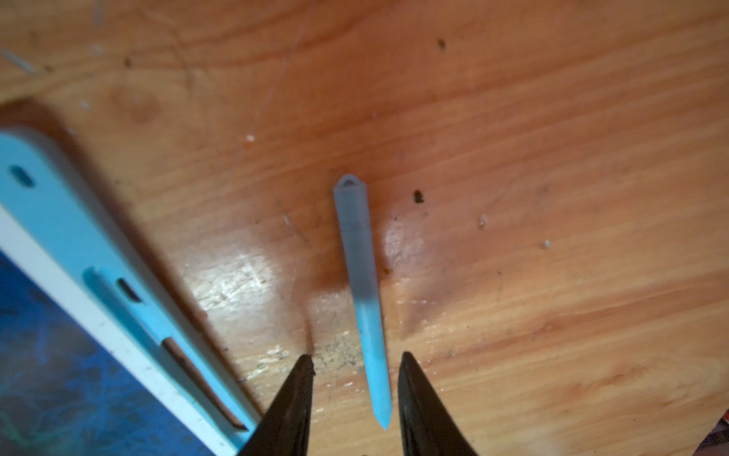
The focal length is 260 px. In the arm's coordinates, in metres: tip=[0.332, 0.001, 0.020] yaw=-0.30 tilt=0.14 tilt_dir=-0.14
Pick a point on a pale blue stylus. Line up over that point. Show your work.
Pale blue stylus: pixel (350, 190)
Spot straight below the gripper: (357, 353)
Gap right in the picture ≈ -0.003 m
Gap up in the picture ≈ 0.065 m
Picture right, in the arm's axes = (cos(yaw), sin(yaw)) = (cos(-0.30), sin(-0.30)) = (0.955, -0.296)
Picture up, in the arm's axes = (-sin(yaw), cos(yaw)) = (0.296, 0.955)
Move = gap right × picture right + gap up × picture up = -0.003 × (0.955, -0.296) + 0.065 × (0.296, 0.955) = (0.016, 0.063) m
Goal = tip + move = (0.332, 0.001) + (0.016, 0.063) = (0.348, 0.064) m
Length of the move = √(0.016² + 0.063²) = 0.065 m
Already lined up (within 0.02 m)? 0.065 ≥ 0.02, so no
